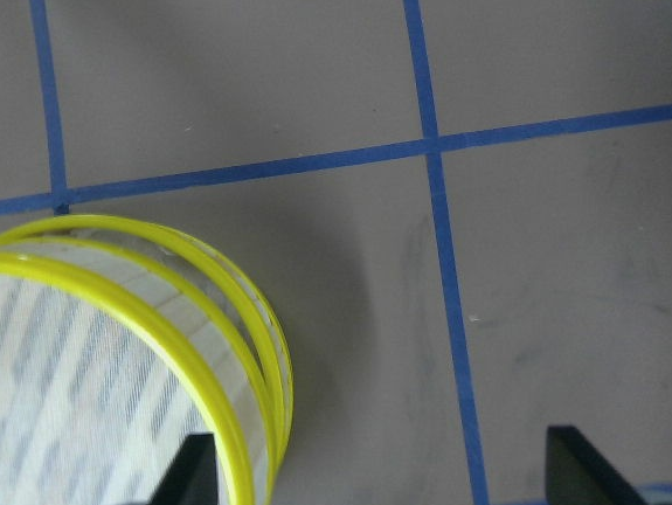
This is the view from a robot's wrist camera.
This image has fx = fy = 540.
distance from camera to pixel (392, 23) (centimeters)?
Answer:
34.4
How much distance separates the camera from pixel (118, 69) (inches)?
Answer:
13.7
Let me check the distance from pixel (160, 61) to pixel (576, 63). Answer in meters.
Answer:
0.268
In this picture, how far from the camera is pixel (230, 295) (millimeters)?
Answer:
283
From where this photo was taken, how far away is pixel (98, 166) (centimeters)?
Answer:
34.8
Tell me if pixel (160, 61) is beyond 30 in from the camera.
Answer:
No
